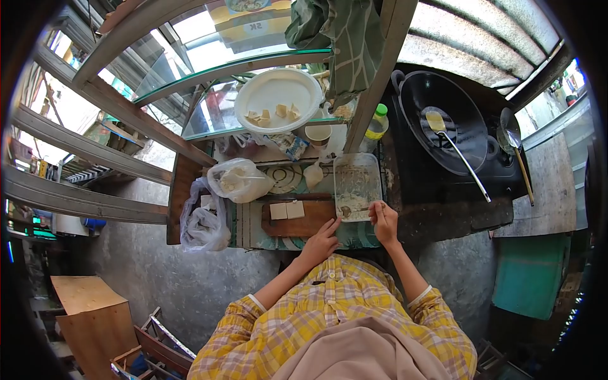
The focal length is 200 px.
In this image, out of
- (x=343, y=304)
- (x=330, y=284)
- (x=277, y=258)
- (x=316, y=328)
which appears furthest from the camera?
(x=277, y=258)

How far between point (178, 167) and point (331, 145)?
496 mm

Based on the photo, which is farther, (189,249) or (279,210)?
(279,210)

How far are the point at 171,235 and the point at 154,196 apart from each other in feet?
4.87

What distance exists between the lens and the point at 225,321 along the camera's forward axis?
281 millimetres

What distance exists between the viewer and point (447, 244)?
1.28 m

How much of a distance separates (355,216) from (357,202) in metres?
0.05

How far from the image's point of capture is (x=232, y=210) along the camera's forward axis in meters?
0.62

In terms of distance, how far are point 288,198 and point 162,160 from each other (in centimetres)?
167.5

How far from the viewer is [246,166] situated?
0.53m

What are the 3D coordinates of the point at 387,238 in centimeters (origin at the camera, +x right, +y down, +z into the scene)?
(19.0, 11.7, 40.8)

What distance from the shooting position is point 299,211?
598mm

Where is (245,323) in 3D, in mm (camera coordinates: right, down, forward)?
(-112, 258, 289)

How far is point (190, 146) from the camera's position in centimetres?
45.0

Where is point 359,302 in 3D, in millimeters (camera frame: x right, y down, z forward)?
(88, 182, 260)

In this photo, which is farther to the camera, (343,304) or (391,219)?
(391,219)

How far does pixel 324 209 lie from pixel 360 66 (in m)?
0.47

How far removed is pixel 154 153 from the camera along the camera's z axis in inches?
61.99

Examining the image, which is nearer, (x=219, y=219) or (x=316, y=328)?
(x=316, y=328)

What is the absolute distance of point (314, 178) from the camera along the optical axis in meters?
0.61

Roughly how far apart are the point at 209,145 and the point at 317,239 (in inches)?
21.35

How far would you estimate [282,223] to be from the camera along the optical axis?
0.60 metres

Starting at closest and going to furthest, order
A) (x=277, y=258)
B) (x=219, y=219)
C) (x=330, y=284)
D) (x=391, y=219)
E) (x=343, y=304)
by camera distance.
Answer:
(x=343, y=304) → (x=330, y=284) → (x=391, y=219) → (x=219, y=219) → (x=277, y=258)
